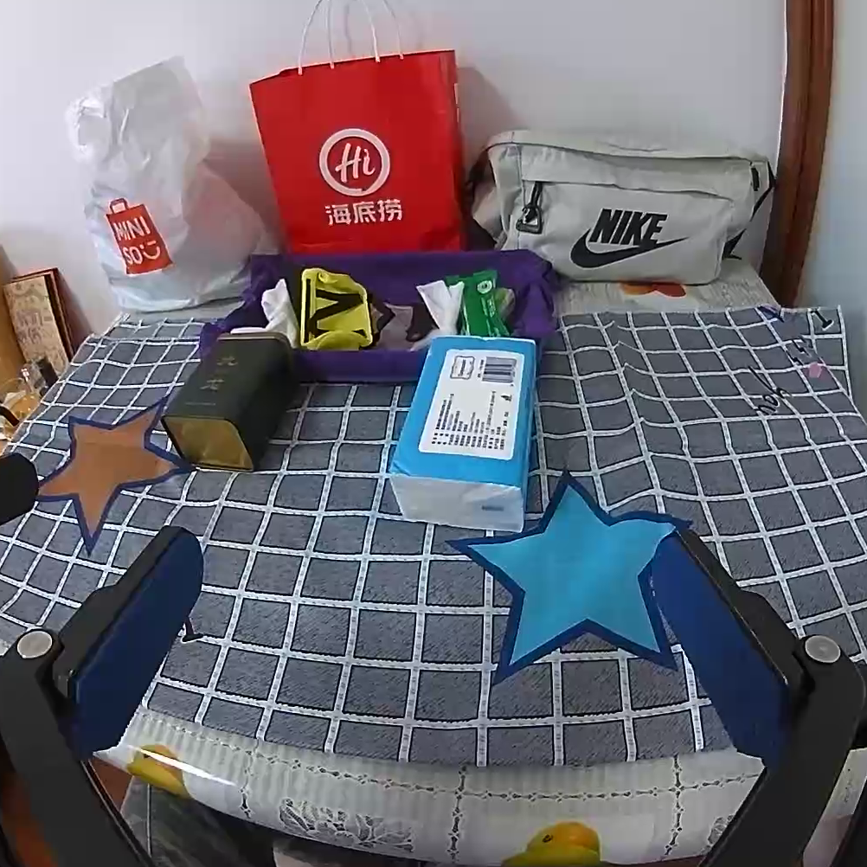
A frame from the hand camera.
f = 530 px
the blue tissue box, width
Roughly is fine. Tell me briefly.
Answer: I'd estimate 0.09 meters.
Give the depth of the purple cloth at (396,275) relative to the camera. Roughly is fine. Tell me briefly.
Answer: I'd say 0.65 meters.
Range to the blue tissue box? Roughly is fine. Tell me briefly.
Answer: Estimated at 0.35 meters.
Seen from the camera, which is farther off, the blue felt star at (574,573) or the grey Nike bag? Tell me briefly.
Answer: The grey Nike bag, it's more distant.
